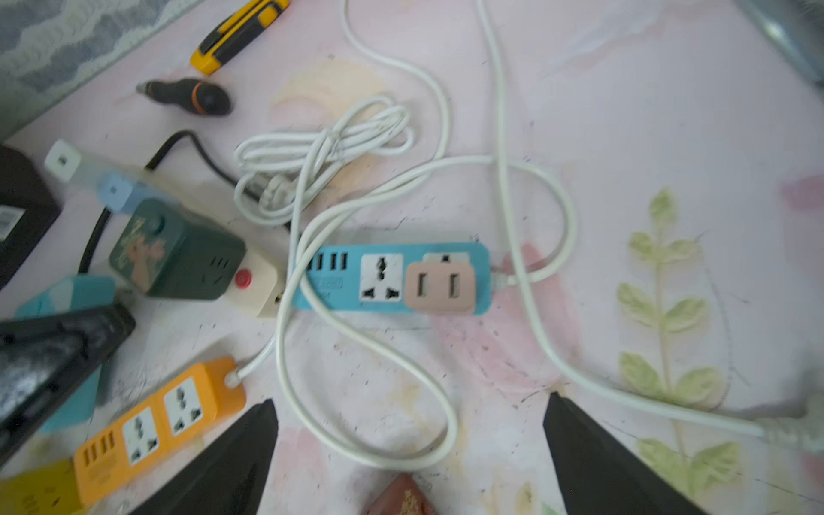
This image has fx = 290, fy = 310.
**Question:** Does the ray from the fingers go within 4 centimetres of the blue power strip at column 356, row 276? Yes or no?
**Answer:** no

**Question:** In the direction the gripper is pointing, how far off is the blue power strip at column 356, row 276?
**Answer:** 0.132 metres

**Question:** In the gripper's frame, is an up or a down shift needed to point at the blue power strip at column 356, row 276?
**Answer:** down

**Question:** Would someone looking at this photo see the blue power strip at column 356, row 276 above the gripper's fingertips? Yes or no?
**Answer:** yes

